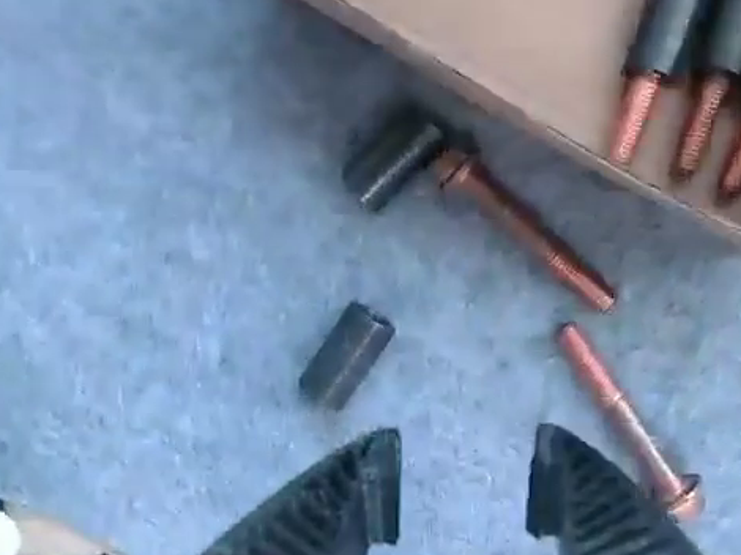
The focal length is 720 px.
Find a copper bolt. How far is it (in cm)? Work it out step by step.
Location: (678, 491)
Opposite edges: (556, 337), (699, 513)
Size in the image = sqrt((699 - 556)^2 + (513 - 337)^2) = 227 px
Real size: about 7.7 cm
Distance from the camera = focal length * real size / size in the image = 720 * 7.7 / 227 = 24.4 cm
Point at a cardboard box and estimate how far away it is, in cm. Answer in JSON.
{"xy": [521, 26], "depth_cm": 23.5}
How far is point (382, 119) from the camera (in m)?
0.243
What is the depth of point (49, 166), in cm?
25.6
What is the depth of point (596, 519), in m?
0.101
